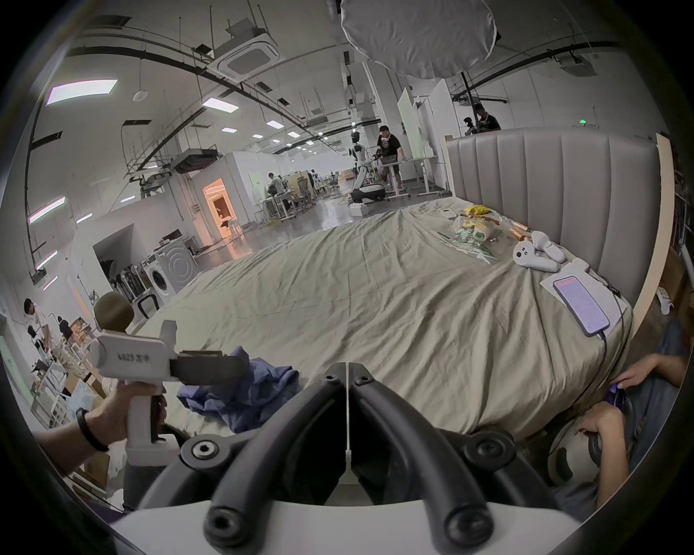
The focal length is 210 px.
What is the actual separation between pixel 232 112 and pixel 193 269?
4942mm

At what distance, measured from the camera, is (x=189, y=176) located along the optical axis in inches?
196.98

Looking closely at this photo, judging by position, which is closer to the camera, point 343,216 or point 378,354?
point 378,354

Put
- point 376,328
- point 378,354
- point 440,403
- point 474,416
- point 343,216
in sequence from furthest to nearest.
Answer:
1. point 343,216
2. point 376,328
3. point 378,354
4. point 440,403
5. point 474,416

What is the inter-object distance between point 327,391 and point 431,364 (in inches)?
10.47

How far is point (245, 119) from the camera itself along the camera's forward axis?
180.49 inches

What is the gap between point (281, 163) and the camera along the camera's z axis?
19.023ft

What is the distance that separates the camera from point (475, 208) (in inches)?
28.18

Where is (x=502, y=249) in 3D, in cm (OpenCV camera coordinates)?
(44.4, -8.0, 47.5)

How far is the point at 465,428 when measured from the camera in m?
0.184

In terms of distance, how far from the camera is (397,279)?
52.0cm

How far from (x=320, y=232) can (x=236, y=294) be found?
57.3cm

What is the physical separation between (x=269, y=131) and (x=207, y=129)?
2038 mm

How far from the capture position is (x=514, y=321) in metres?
0.287

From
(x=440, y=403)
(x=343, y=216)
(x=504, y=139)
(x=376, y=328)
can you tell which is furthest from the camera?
(x=343, y=216)

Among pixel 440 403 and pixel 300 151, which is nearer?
pixel 440 403

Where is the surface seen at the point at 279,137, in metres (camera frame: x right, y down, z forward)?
(-2.165, -4.492, 5.368)

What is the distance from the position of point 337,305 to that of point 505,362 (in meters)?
0.379

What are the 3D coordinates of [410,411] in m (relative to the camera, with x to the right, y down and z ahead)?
(0.023, 0.050, 0.063)

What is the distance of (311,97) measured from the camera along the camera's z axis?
15.360 feet

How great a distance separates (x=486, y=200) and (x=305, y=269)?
833 millimetres

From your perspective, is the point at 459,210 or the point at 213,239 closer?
the point at 459,210

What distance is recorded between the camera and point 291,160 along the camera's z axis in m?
5.697
